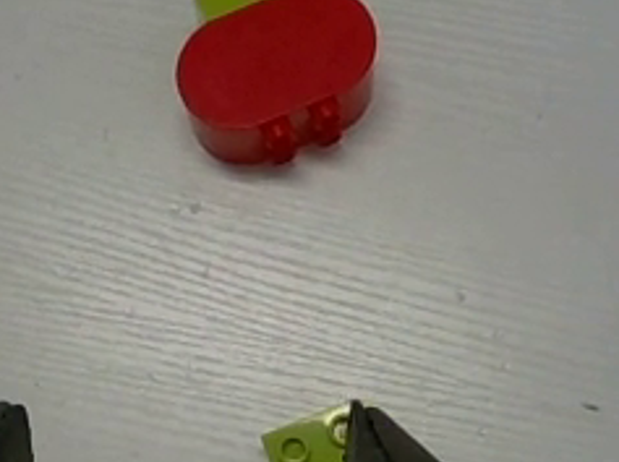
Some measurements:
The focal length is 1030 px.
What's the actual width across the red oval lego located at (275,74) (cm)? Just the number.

6.1

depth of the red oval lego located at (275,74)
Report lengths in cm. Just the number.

31.3

